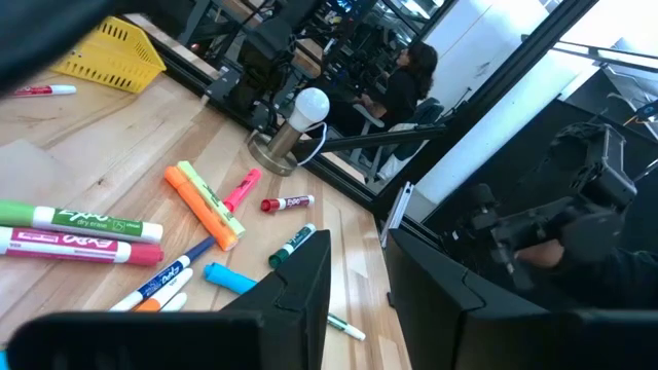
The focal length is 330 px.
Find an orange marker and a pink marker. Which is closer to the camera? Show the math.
Orange marker: at (218, 229), depth ≈ 36.6 cm
Pink marker: at (24, 242), depth ≈ 22.9 cm
Compare the depths: 22.9 < 36.6
Answer: pink marker
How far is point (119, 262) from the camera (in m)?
0.273
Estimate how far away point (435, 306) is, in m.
0.070
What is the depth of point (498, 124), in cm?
348.2
